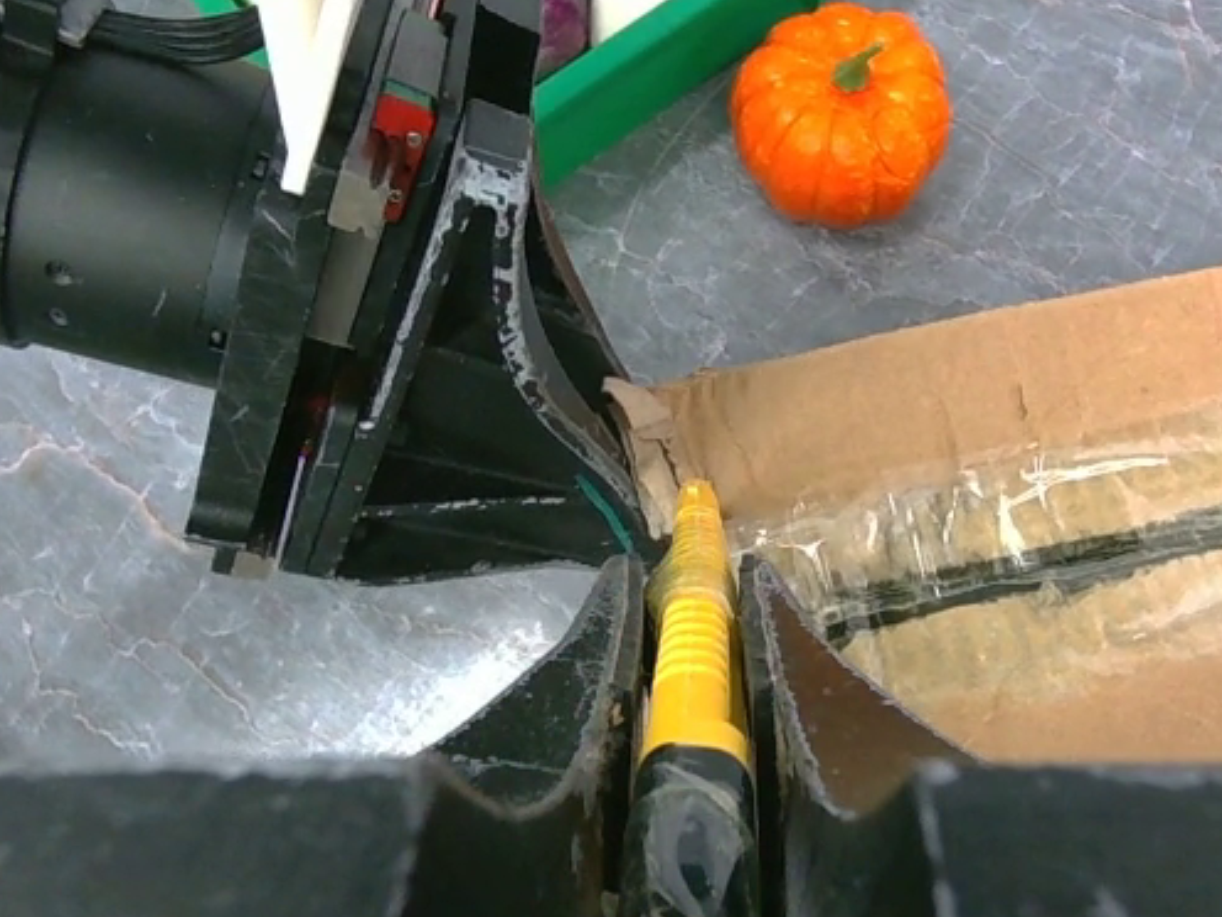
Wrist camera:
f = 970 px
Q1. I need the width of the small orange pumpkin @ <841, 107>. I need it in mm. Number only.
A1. 76

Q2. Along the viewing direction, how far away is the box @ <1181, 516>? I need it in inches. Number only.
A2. 8.2

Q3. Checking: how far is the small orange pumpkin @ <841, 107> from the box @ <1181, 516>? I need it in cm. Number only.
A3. 18.9

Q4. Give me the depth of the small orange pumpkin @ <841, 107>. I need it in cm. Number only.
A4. 32.9

